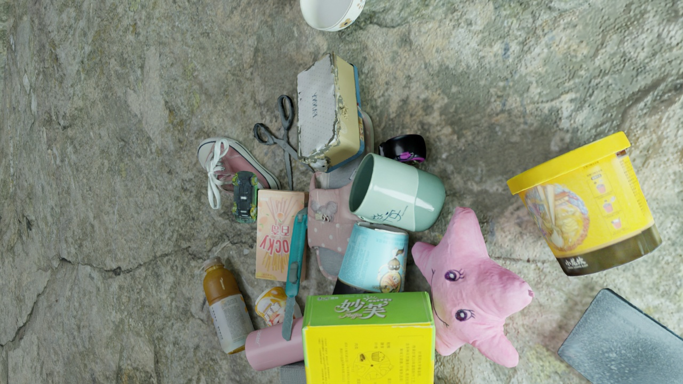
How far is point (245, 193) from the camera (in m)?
0.83
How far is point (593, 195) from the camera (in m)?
0.44
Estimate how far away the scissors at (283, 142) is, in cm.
87.2
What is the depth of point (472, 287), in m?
0.56
